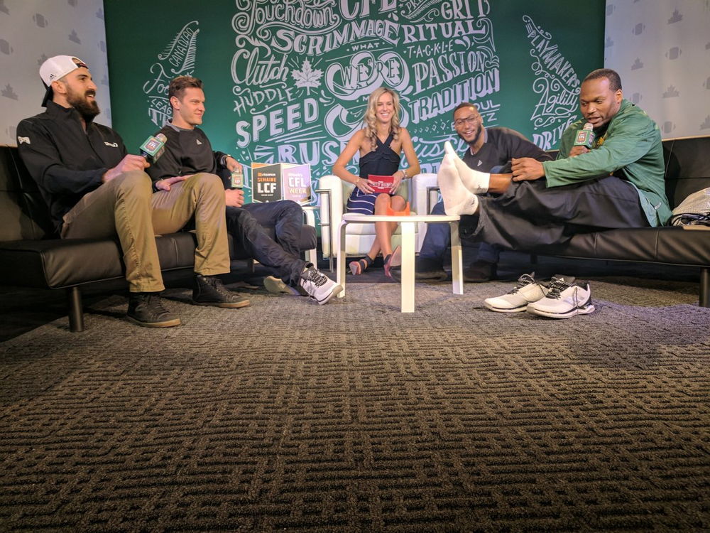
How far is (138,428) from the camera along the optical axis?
919 millimetres

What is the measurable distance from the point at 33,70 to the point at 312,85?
6.78 feet

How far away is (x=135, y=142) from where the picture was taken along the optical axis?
4.38 m

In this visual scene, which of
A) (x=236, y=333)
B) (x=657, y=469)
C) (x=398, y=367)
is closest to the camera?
(x=657, y=469)

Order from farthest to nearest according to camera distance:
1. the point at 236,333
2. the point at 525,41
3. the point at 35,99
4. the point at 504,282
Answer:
the point at 525,41
the point at 35,99
the point at 504,282
the point at 236,333

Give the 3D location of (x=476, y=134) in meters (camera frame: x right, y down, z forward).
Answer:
(0.75, -0.81, 3.05)

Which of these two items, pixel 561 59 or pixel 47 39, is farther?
pixel 561 59

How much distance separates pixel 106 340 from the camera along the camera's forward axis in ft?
5.22

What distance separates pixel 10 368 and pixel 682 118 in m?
4.29

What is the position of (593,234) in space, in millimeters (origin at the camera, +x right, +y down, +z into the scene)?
(1109, -150, 2297)

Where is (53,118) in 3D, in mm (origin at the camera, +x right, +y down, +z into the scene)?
(-1237, -608, 2031)

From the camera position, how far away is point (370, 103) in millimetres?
3270

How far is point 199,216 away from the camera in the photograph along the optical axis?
2111mm

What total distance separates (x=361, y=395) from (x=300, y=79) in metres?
3.81

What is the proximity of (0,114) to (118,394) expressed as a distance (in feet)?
9.68

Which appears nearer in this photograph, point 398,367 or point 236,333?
point 398,367

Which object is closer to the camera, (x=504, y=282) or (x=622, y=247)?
(x=622, y=247)

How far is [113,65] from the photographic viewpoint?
432cm

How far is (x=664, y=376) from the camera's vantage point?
3.74 feet

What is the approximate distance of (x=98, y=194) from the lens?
183 cm

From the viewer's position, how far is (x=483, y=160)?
303 centimetres

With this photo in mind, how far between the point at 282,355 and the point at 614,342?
0.95m

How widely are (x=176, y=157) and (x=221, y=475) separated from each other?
2.03 meters
